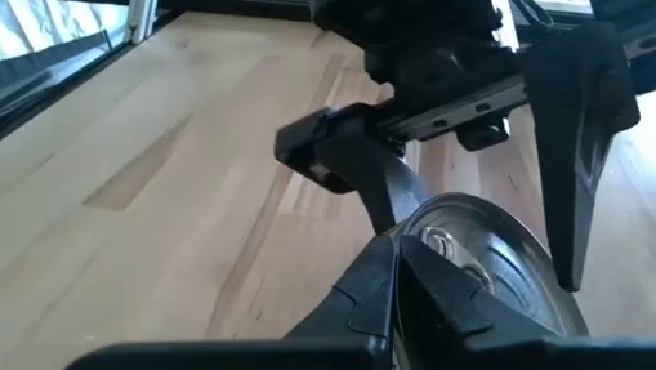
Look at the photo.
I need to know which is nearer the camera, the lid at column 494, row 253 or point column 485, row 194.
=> Of the lid at column 494, row 253 and point column 485, row 194, the one in front from the camera's view is the lid at column 494, row 253.
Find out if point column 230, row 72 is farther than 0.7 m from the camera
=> no
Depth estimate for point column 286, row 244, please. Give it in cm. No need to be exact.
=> The distance between the lens and point column 286, row 244 is 25 cm.
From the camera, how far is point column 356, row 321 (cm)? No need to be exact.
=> The depth of point column 356, row 321 is 6 cm.
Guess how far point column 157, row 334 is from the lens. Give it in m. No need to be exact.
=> Relative to the camera, point column 157, row 334 sits at a depth of 0.21 m.
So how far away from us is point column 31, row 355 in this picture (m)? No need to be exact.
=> Point column 31, row 355 lies at roughly 0.20 m from the camera.
